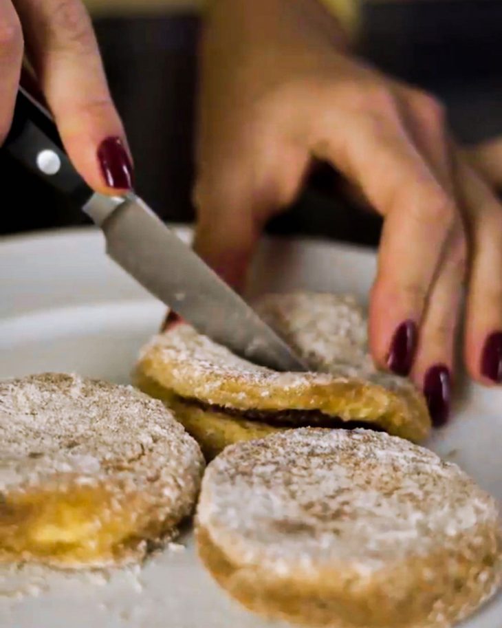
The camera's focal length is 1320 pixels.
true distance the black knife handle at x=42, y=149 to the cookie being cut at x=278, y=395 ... 0.080 m
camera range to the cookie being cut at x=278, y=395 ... 0.286 m
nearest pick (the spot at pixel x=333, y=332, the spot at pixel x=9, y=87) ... The spot at pixel x=9, y=87
